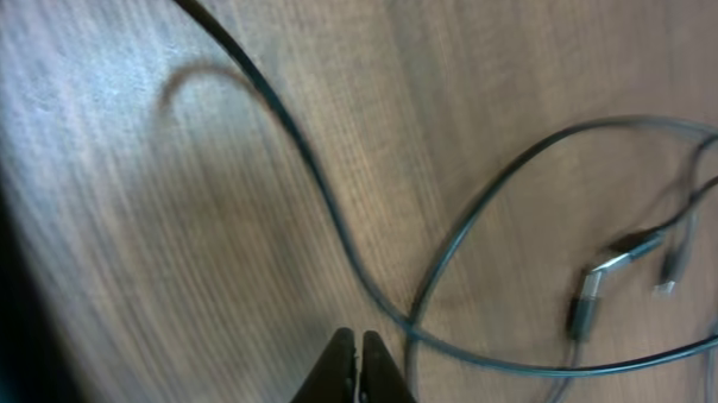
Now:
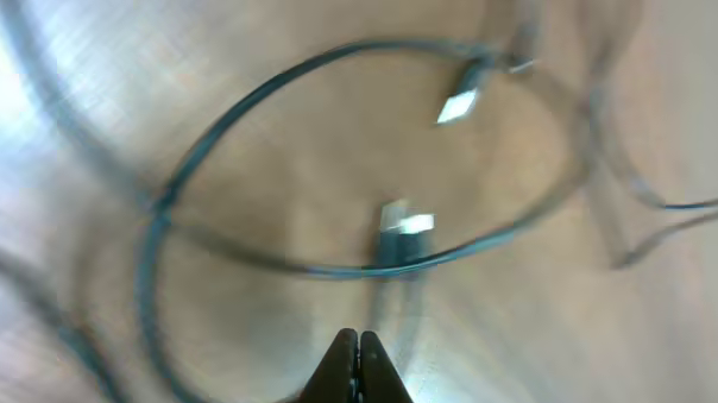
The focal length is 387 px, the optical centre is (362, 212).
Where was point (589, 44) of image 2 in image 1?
[716, 272]
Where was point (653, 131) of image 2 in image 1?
out of view
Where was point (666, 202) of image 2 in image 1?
out of view
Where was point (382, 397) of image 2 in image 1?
on the gripper
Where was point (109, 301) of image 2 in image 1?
[281, 384]
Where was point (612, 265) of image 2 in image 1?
out of view
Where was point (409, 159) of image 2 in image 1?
[539, 334]
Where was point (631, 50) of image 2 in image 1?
out of view
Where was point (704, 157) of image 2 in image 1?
out of view
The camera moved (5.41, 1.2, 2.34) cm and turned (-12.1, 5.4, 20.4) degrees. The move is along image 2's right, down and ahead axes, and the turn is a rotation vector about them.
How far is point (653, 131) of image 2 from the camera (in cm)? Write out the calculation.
Same point in image 1: out of view, so can't triangulate
Depth by eye ≈ 30.5 cm
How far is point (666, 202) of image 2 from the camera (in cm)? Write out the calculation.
Same point in image 1: out of view, so can't triangulate
Depth by eye ≈ 33.9 cm
